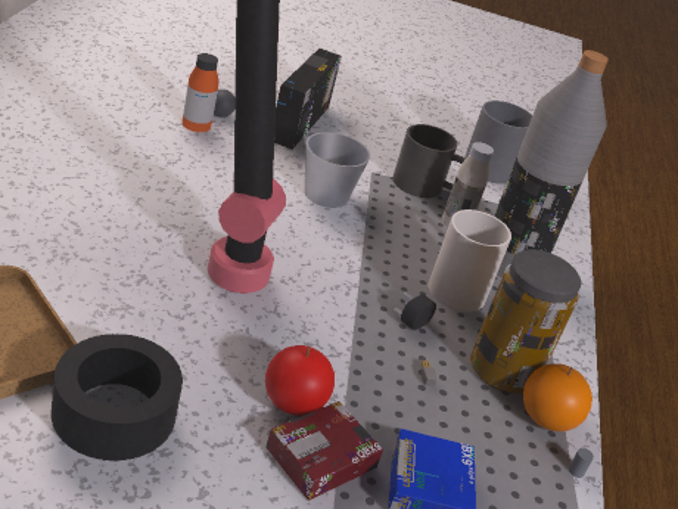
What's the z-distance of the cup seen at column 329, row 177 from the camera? roughly 123.3 centimeters
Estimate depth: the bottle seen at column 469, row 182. roughly 125.4 centimeters
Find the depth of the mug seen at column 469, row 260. roughly 110.7 centimeters
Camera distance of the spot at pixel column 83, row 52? roughly 147.3 centimeters
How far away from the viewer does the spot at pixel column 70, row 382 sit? roughly 84.7 centimeters
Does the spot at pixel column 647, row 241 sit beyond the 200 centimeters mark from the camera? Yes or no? yes
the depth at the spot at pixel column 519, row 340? roughly 99.9 centimeters
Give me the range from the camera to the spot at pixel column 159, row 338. roughly 99.0 centimeters
